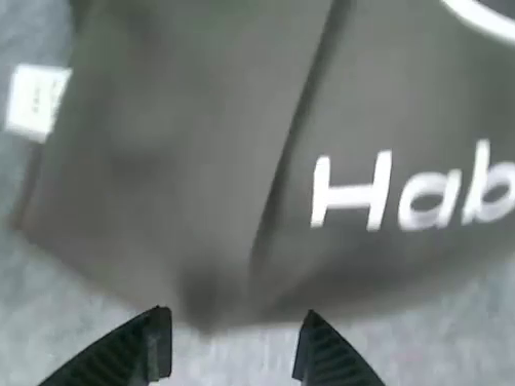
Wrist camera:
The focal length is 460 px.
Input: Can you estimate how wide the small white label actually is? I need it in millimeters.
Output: around 16 mm
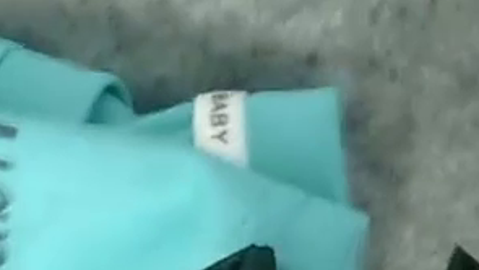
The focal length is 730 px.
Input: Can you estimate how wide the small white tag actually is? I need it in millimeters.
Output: around 10 mm
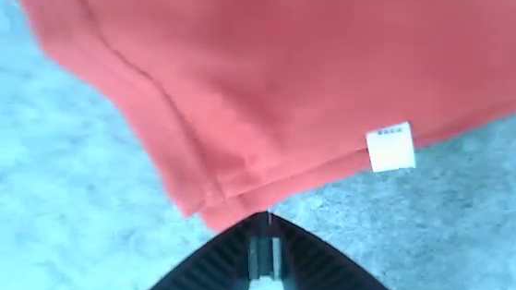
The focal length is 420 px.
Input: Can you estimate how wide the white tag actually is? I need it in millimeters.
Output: around 17 mm
